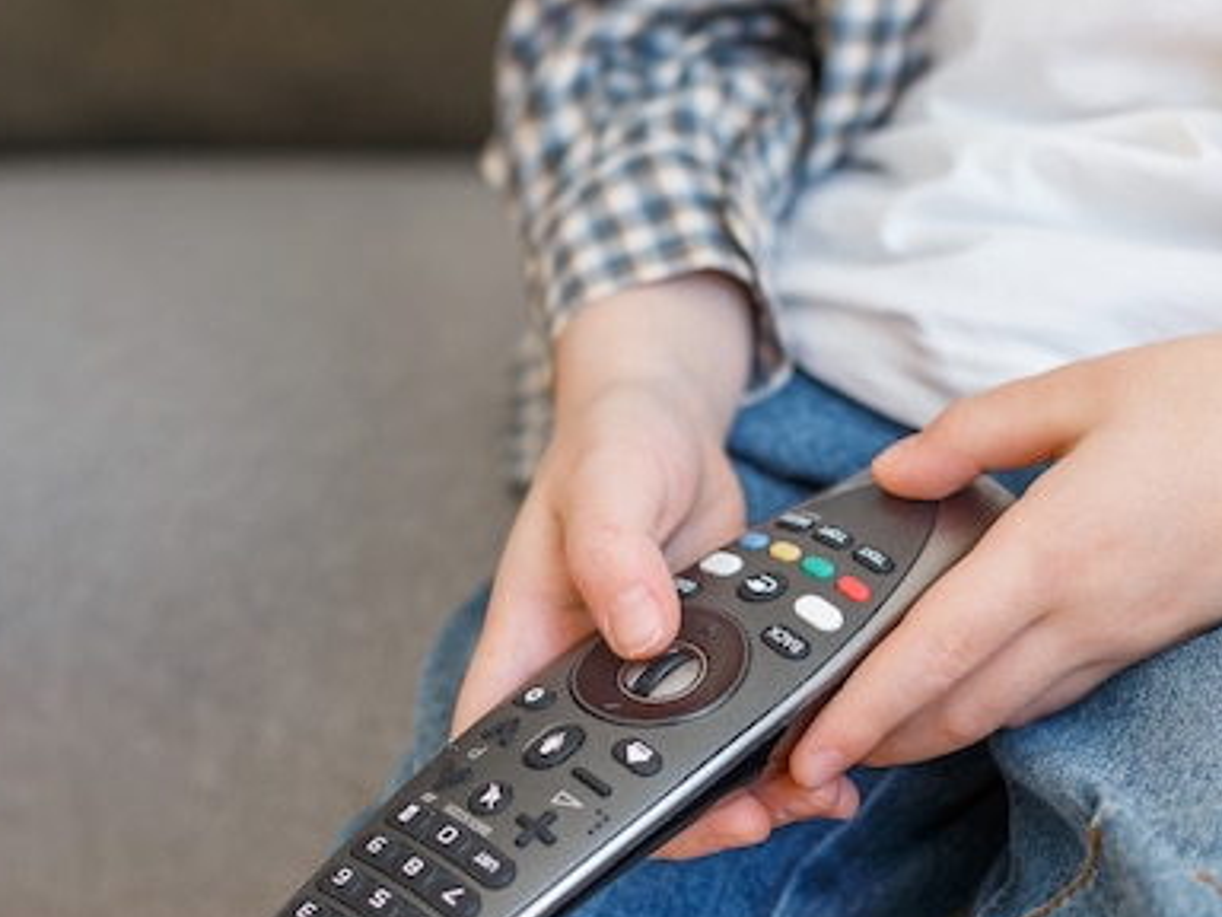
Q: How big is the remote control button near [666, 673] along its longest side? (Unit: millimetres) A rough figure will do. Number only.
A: 34
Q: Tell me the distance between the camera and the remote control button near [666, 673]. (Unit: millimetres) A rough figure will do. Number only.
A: 551
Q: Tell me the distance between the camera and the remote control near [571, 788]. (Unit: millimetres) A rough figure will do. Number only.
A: 535
